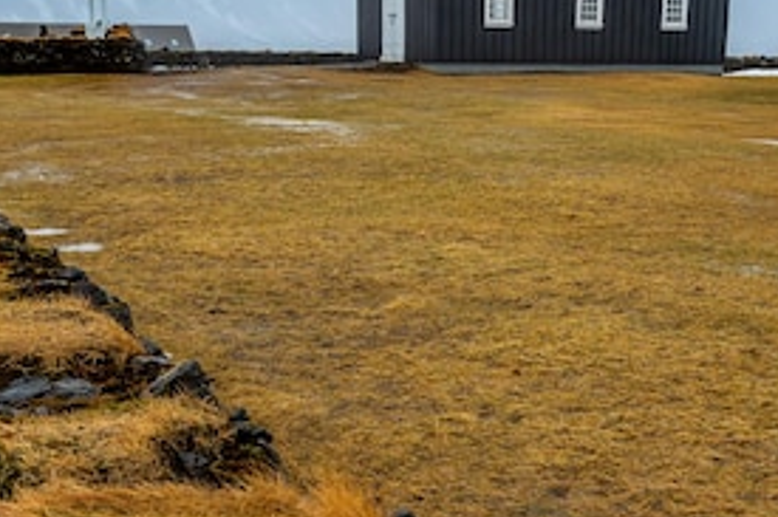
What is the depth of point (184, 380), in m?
4.412
